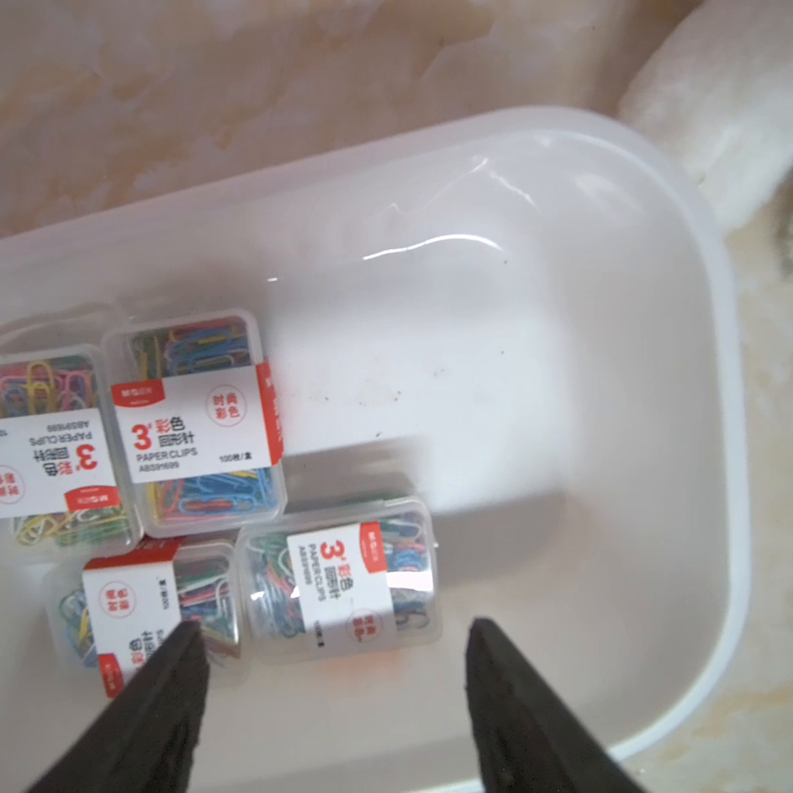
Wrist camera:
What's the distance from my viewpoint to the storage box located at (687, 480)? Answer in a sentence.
The depth of the storage box located at (687, 480) is 12.6 cm.
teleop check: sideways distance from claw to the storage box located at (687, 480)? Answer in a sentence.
I need to move sideways to line up with the storage box located at (687, 480), and the move is 10.1 cm to the right.
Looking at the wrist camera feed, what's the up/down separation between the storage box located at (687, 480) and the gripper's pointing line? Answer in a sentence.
For the arm to point straight at the storage box located at (687, 480), its up/down shift in the gripper's own frame is 1.0 cm up.
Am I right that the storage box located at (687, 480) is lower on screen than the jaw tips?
No.
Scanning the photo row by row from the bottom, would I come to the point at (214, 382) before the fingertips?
No.
